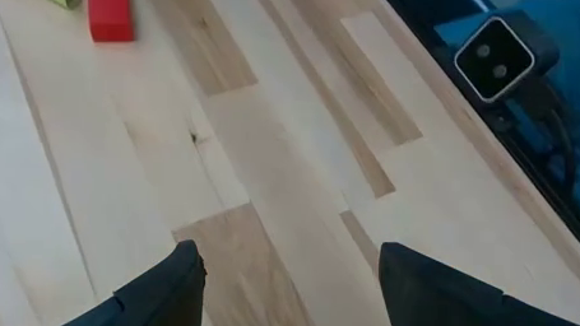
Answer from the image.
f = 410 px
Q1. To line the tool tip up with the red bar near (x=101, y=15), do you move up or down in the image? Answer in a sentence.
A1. Go up.

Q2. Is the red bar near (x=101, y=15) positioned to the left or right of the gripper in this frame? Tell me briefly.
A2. Easy: left.

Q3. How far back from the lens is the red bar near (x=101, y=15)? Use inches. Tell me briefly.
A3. Approximately 9.7 inches.

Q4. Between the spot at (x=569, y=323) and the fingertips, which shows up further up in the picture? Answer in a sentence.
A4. In the picture, the fingertips appear further up.

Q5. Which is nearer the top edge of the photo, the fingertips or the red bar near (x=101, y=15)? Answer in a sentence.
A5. The red bar near (x=101, y=15) is nearer the top of the photo than the fingertips.

